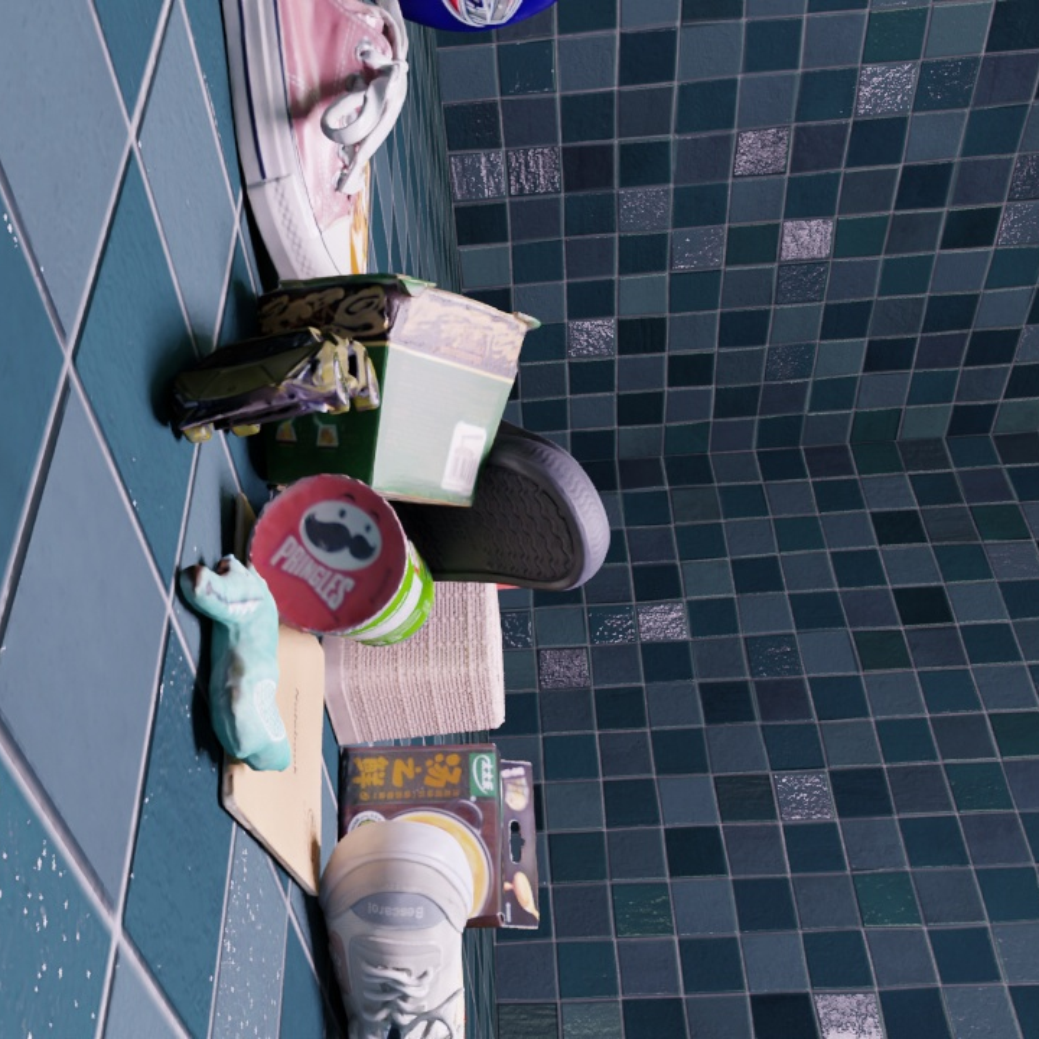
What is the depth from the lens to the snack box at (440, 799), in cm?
86.5
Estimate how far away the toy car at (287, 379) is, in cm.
56.1
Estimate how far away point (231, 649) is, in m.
0.530
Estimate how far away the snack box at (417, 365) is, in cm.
68.8
